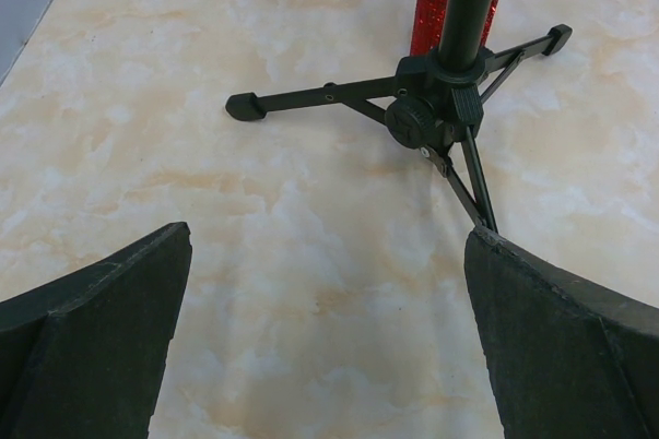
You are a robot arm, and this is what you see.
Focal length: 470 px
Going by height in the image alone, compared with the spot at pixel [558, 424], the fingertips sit higher.
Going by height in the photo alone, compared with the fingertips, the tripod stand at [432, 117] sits higher.
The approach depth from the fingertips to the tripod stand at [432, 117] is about 5.6 cm.
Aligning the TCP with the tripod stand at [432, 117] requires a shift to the right.
